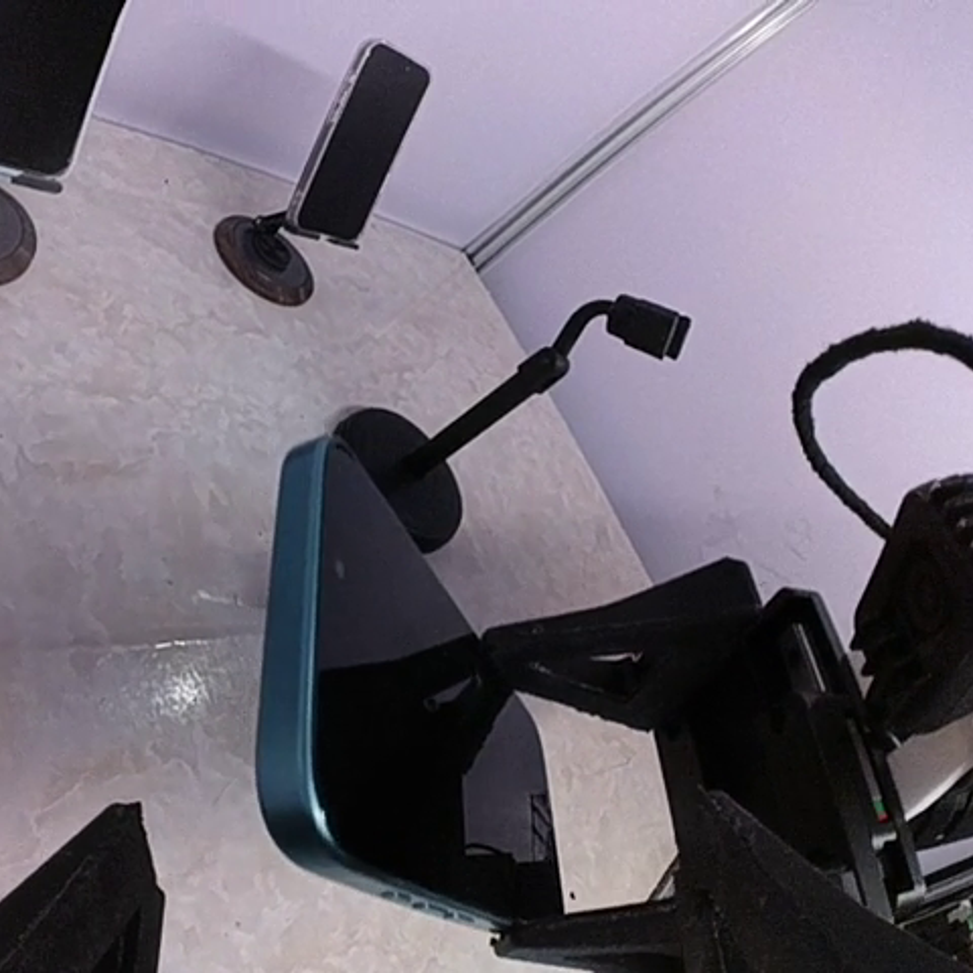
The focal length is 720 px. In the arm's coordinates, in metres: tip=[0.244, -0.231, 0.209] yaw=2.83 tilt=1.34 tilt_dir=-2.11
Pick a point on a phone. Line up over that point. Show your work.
Phone: at (402, 789)
Where the gripper would land: (411, 843)
Gap right in the picture ≈ -0.002 m
Gap up in the picture ≈ 0.008 m
Picture right, in the arm's axes = (cos(yaw), sin(yaw)) = (cos(2.83), sin(2.83)) = (-0.952, 0.307)
Picture up, in the arm's axes = (-sin(yaw), cos(yaw)) = (-0.307, -0.952)
Move = gap right * picture right + gap up * picture up = -0.002 * (-0.952, 0.307) + 0.008 * (-0.307, -0.952) = (-0.001, -0.008) m
Goal = tip + move = (0.244, -0.231) + (-0.001, -0.008) = (0.243, -0.239) m
Length of the move = sqrt((-0.001)^2 + (-0.008)^2) = 0.008 m
Already lined up (within 0.02 m)? 0.008 < 0.02, so yes
